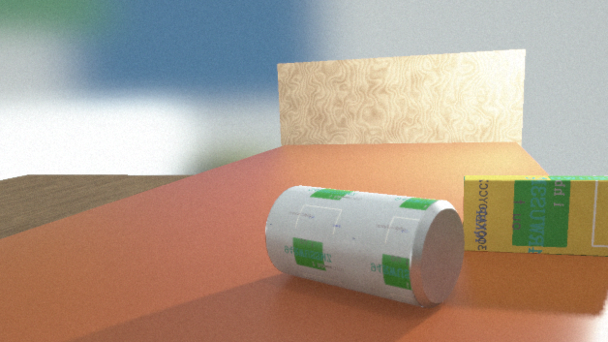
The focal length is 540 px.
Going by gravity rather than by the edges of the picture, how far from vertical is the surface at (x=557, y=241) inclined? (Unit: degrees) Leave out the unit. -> 0
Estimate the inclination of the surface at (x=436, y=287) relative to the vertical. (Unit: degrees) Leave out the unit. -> 0
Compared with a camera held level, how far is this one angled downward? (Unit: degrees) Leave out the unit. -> 8
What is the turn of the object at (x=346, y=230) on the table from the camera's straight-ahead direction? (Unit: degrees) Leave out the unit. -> 50
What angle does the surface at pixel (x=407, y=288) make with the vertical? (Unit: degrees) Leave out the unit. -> 24
